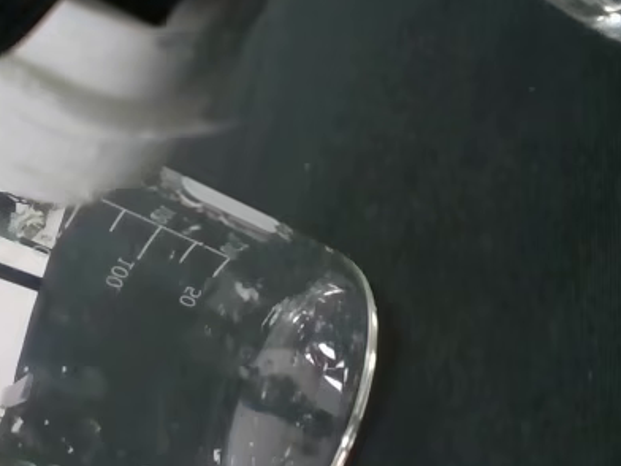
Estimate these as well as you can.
Give the depth of the surface at (574,2) relative to the camera.
[a] 38.8 centimeters
[b] 66.2 centimeters
[c] 13.3 centimeters
[d] 22.7 centimeters
[c] 13.3 centimeters
Please compute the straight-line distance between the surface at (406,124) and the surface at (509,5).
[a] 3.3 centimeters
[b] 6.2 centimeters
[c] 0.9 centimeters
[d] 1.7 centimeters
[a] 3.3 centimeters
How much distance lies between the surface at (111,435) and the surface at (297,298), point to point?
[a] 2.0 centimeters
[b] 4.2 centimeters
[b] 4.2 centimeters
Work out how far the surface at (297,298) is from the camera's viewpoint.
[a] 17.9 centimeters
[b] 30.9 centimeters
[c] 10.3 centimeters
[a] 17.9 centimeters
Quick one: depth of the surface at (406,124)?
[a] 39.4 centimeters
[b] 5.7 centimeters
[c] 20.7 centimeters
[d] 10.9 centimeters
[c] 20.7 centimeters
What depth does the camera see the surface at (438,406) at?
[a] 8.0 centimeters
[b] 4.2 centimeters
[c] 29.5 centimeters
[d] 15.4 centimeters
[d] 15.4 centimeters
Tell me the distance between the camera and the surface at (613,83).
[a] 15.1 centimeters
[b] 30.3 centimeters
[c] 61.1 centimeters
[d] 122.9 centimeters
[a] 15.1 centimeters
